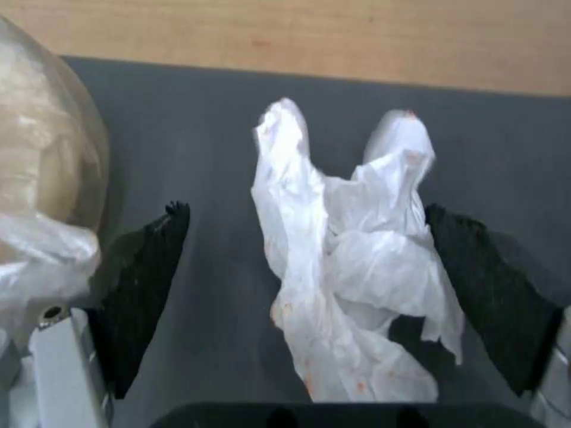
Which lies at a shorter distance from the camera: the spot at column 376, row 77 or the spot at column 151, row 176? The spot at column 151, row 176.
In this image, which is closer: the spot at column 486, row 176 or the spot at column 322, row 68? The spot at column 486, row 176.
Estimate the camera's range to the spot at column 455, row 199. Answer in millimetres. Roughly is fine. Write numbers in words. One hundred thirty-four millimetres.
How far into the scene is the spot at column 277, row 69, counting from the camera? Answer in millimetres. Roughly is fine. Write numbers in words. One hundred seventy-one millimetres.
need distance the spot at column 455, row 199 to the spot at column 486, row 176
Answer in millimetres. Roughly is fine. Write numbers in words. Twenty millimetres.
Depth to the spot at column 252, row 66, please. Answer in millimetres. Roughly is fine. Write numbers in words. One hundred seventy-three millimetres.
